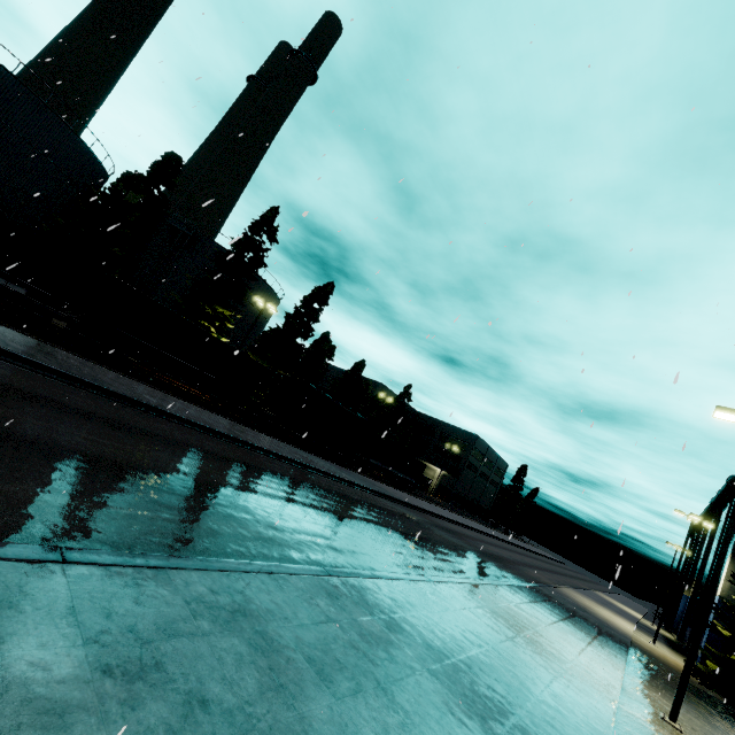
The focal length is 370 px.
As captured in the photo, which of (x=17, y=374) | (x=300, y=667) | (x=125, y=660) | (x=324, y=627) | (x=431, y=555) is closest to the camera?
(x=125, y=660)

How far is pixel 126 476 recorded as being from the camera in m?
8.12

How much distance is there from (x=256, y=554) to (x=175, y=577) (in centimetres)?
288

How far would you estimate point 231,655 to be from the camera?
4188 mm

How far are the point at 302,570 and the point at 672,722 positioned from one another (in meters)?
12.5

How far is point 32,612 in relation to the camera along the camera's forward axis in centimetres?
342

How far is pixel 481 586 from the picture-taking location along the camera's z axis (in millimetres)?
14828

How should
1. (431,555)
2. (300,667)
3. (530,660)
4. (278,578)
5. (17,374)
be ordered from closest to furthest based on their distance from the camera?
(300,667)
(278,578)
(530,660)
(17,374)
(431,555)

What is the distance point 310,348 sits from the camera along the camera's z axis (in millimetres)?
65188

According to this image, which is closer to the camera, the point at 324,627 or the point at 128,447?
the point at 324,627

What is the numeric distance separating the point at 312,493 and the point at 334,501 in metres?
1.42

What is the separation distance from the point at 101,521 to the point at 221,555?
2.09 metres

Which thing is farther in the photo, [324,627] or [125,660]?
[324,627]

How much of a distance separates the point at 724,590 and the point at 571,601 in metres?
11.8

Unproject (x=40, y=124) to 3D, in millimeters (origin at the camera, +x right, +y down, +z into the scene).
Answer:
(-24394, -18134, 27438)

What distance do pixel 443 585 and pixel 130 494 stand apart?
31.8 ft

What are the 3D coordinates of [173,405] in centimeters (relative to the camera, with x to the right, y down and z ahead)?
(-968, 193, 1839)

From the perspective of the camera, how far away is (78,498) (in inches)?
245

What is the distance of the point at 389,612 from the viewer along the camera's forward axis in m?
7.62

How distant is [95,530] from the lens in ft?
18.5

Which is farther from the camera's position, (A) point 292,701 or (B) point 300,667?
(B) point 300,667

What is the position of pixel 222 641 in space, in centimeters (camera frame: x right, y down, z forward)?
(-171, 322, 432)

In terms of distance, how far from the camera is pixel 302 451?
28.6 meters
